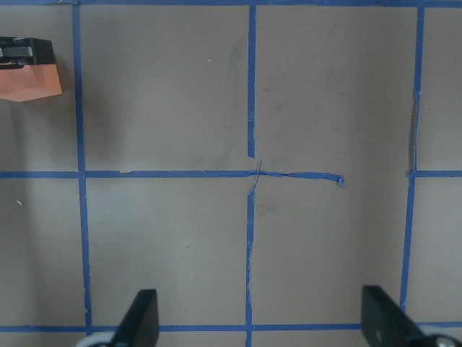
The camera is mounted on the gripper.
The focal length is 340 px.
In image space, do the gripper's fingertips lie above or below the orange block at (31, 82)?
below
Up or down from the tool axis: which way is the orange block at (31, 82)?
up
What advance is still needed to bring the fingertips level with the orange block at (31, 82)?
260 millimetres
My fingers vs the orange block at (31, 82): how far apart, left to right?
left by 259 millimetres
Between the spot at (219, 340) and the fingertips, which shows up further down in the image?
the spot at (219, 340)
